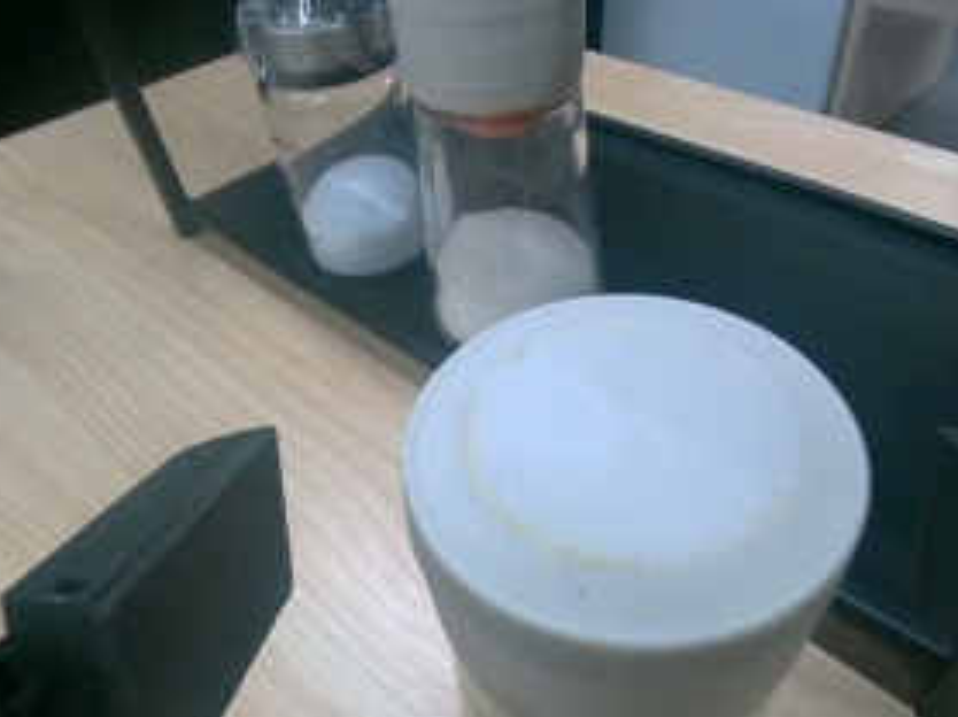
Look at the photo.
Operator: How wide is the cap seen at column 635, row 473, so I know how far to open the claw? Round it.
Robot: 0.06 m wide.
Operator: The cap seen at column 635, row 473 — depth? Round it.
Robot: It's 0.10 m away.
